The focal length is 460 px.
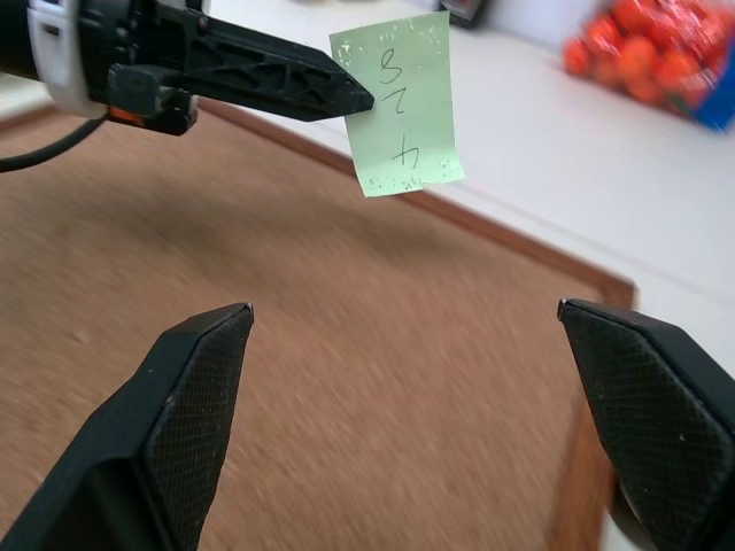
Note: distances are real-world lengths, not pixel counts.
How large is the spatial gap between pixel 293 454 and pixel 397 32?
0.605 ft

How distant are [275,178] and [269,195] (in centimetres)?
2.1

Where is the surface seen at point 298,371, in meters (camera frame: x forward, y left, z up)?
(0.207, 0.029, -0.044)

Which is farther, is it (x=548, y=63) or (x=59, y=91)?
(x=548, y=63)

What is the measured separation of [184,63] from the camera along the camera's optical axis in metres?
0.17

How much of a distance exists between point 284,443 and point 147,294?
0.336 ft

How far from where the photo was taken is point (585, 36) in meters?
0.56

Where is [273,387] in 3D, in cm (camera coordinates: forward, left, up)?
(19.9, 3.9, -5.0)

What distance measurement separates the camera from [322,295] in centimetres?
24.0

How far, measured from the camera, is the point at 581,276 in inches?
11.08

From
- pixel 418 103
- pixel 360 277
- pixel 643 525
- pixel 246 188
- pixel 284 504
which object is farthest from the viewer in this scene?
pixel 246 188

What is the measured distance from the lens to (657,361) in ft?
0.23

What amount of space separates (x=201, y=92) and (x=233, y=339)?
13.2 centimetres

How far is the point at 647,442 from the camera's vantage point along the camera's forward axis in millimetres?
72

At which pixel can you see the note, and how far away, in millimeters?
(401, 102), 212 millimeters

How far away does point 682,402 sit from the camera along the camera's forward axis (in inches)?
2.53

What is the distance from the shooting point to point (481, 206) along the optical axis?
1.097 feet

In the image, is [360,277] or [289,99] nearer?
[289,99]
